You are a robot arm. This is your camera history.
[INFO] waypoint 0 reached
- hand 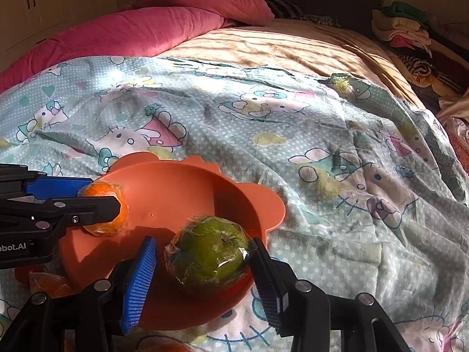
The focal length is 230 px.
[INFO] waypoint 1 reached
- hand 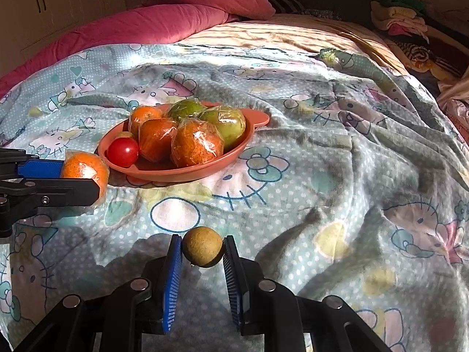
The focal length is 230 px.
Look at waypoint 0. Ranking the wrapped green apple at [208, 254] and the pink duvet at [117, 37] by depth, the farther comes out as the pink duvet.
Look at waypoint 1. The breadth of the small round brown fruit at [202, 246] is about 21 millimeters.
